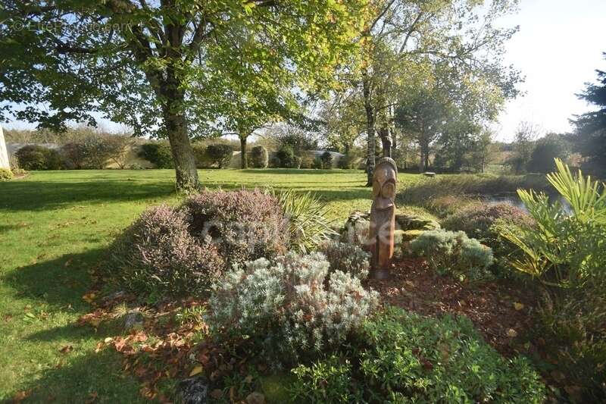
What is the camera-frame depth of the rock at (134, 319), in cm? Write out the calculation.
Edges: (133, 309), (133, 327)
Actual size across the line of sight ≈ 23.1 cm
Size in the image = 327 - 309 = 18 px
Focal length ≈ 290 px
Distance = focal length · actual size / size in the image = 290 · 23.1 / 18 = 372.2 cm
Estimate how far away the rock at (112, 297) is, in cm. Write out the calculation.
Edges: (102, 299), (126, 294)
Actual size across the line of sight ≈ 35.1 cm
Size in the image = √((126 - 102)² + (299 - 294)²) = 25 px
Distance = focal length · actual size / size in the image = 290 · 35.1 / 25 = 407.2 cm
